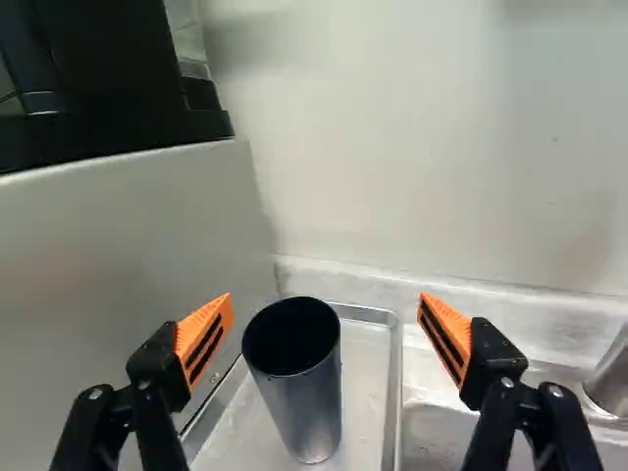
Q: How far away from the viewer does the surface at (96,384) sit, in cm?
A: 18.5 centimetres.
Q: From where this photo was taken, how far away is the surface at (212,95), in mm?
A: 294 millimetres.
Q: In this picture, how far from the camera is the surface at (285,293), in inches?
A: 19.3 inches.
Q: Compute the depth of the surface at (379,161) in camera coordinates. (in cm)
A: 34.6 centimetres.
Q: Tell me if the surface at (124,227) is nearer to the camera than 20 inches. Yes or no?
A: Yes.
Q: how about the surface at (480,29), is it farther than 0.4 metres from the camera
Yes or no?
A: No.
